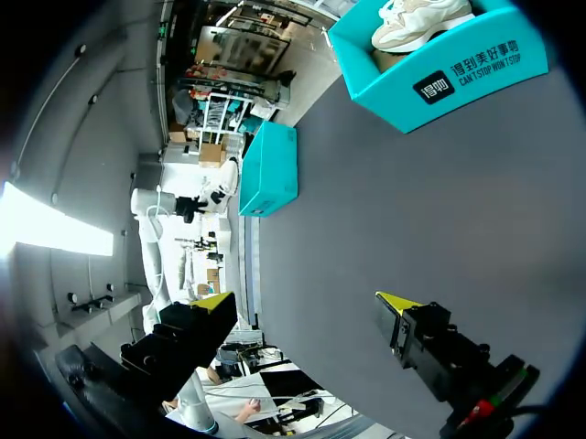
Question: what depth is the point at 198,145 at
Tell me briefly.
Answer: Approximately 430.5 cm.

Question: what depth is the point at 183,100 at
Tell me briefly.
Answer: Approximately 225.8 cm.

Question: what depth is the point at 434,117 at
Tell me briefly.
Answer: Approximately 23.4 cm.

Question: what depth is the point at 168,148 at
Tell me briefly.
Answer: Approximately 397.1 cm.

